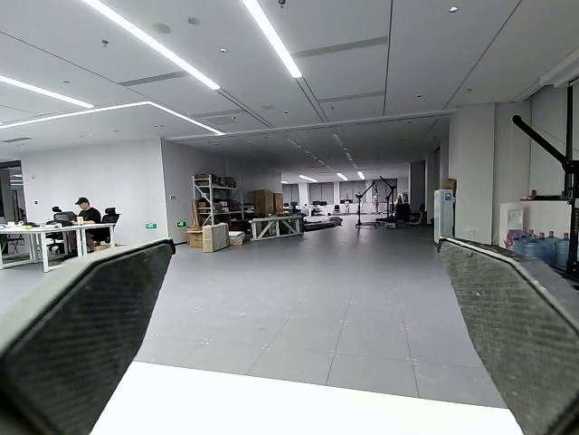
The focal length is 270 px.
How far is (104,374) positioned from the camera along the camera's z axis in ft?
0.212

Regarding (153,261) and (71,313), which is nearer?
(71,313)

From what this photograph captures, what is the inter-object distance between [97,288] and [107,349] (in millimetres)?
15

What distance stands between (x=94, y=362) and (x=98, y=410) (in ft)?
0.037

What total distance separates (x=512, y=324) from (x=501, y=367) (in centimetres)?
1.4

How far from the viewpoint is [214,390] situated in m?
0.438

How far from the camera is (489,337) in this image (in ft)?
0.237

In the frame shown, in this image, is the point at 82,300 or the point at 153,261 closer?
the point at 82,300

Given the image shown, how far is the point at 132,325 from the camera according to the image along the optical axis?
0.244 feet

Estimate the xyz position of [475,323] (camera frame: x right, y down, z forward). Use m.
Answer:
(0.050, 0.026, 0.078)

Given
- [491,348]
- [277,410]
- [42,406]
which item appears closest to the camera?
[42,406]

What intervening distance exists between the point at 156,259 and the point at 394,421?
1.324 feet

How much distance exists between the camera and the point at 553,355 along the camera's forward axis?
54 mm

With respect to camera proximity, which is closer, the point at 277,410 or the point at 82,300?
the point at 82,300

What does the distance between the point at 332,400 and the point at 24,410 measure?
1.405 ft

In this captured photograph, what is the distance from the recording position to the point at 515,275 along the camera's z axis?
2.48 inches

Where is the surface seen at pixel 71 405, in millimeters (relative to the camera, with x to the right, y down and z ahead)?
(-46, 35, 55)

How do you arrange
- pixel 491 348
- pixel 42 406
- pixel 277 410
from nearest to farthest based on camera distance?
pixel 42 406 → pixel 491 348 → pixel 277 410

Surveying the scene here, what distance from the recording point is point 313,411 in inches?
15.08

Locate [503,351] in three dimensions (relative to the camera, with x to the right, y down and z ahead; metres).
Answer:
(0.050, 0.030, 0.068)

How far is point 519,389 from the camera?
6.3cm

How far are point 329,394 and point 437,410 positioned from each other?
0.148m

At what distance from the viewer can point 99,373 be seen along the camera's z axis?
63 mm
